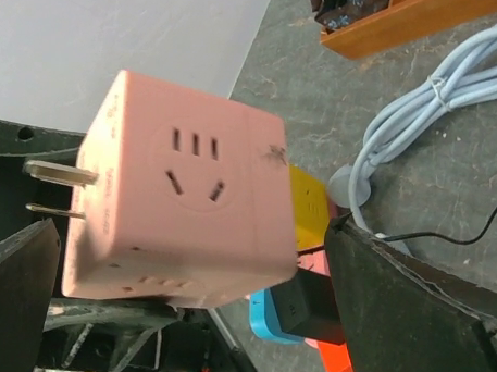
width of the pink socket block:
60 mm
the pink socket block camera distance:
127 mm
